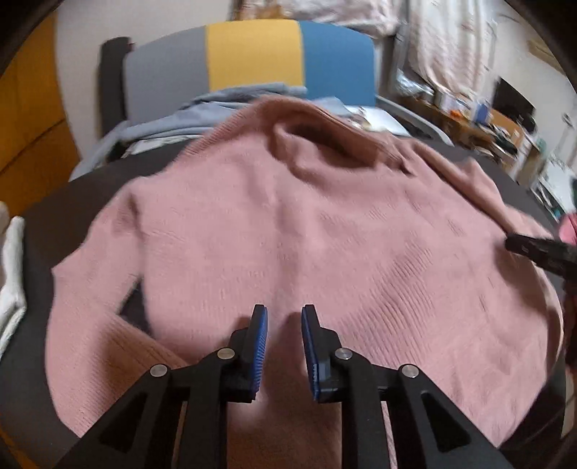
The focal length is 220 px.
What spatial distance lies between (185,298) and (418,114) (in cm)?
155.9

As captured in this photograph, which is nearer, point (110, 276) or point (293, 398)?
point (293, 398)

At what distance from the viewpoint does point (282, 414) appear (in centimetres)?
9.1

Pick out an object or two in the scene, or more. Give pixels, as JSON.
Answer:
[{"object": "pink sweater", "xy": [307, 245]}]

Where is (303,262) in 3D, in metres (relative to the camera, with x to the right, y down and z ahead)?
(0.013, 0.007, 0.145)

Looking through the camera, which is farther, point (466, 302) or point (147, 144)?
point (147, 144)

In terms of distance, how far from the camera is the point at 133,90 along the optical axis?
0.579 meters

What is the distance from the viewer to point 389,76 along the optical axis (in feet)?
3.019

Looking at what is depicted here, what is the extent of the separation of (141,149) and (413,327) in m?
0.785

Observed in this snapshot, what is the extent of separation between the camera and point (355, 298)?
131mm

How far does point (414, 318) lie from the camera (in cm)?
11.7

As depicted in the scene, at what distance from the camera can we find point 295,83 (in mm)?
724

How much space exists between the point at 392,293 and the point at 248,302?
0.299ft

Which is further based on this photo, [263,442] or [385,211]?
[385,211]

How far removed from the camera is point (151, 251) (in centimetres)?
14.8

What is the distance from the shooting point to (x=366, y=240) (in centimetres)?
16.0

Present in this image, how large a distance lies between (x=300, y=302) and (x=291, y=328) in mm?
17

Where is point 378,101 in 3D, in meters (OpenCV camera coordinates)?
(0.465, -0.743, 0.836)
